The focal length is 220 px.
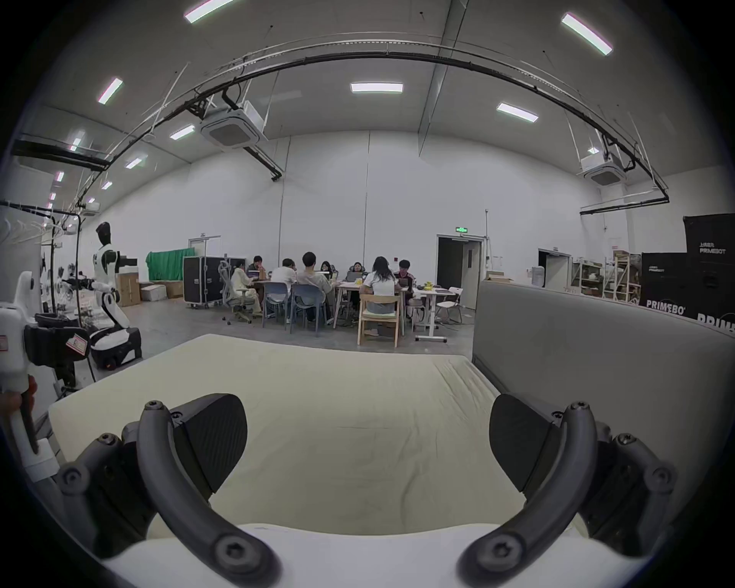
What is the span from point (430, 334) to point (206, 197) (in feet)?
27.986

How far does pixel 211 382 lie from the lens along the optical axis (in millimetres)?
819

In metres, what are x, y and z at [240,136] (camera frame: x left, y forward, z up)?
(2.151, 2.650, 2.687)

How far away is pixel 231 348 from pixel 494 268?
268.14 inches

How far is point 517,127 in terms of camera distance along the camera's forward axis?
4.123 meters

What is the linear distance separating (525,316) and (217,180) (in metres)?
9.117

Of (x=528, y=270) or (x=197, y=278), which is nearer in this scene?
(x=197, y=278)

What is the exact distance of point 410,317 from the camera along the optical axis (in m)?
4.410

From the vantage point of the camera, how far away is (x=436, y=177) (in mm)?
5728

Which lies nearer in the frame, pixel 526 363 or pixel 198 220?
pixel 526 363

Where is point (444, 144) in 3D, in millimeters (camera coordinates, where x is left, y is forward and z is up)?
(-2434, 5574, 4748)

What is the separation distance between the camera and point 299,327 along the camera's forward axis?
3704 mm

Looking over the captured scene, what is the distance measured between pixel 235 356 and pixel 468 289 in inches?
270.53

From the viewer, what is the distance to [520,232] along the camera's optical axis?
5764mm

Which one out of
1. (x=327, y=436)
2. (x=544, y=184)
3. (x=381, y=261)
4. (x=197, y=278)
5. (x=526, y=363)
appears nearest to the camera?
(x=327, y=436)

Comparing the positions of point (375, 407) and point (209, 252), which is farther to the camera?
point (209, 252)

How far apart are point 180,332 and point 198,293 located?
1.952 metres

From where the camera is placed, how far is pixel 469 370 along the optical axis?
110.9 centimetres

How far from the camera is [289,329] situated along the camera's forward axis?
3.564 m

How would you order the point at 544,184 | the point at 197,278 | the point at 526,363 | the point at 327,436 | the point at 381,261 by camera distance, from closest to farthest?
the point at 327,436, the point at 526,363, the point at 381,261, the point at 197,278, the point at 544,184

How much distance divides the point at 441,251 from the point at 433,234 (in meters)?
0.867

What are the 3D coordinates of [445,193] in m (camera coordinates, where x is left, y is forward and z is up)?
(-2.314, 5.774, 2.973)

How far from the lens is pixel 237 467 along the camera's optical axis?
0.408 m
